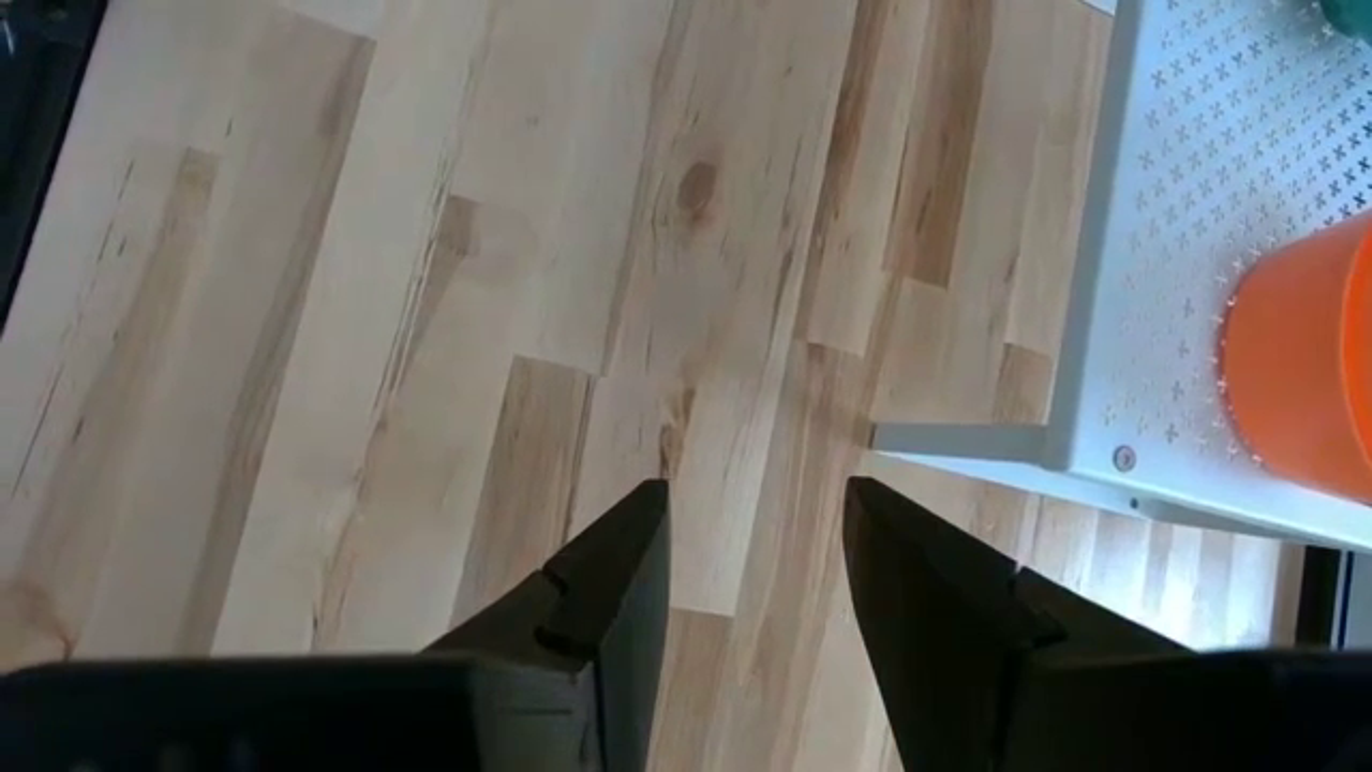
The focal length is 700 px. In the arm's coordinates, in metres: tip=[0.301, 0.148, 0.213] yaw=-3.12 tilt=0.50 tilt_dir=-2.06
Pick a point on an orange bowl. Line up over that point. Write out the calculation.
Orange bowl: at (1298, 352)
Going straight down, the gripper lands at: (595, 461)
Error right in the picture ~ 0.213 m
Error up in the picture ~ 0.039 m
Picture right, in the arm's axes = (cos(yaw), sin(yaw)) = (cos(-3.12), sin(-3.12)) = (-1.000, -0.022)
Picture up, in the arm's axes = (-sin(yaw), cos(yaw)) = (0.022, -1.000)
Move = error right * picture right + error up * picture up = 0.213 * (-1.000, -0.022) + 0.039 * (0.022, -1.000) = (-0.212, -0.044) m
Goal = tip + move = (0.301, 0.148) + (-0.212, -0.044) = (0.089, 0.104) m
Length of the move = sqrt((-0.212)**2 + (-0.044)**2) = 0.217 m
Lined up before the move (within 0.02 m)? 0.217 >= 0.02, so no
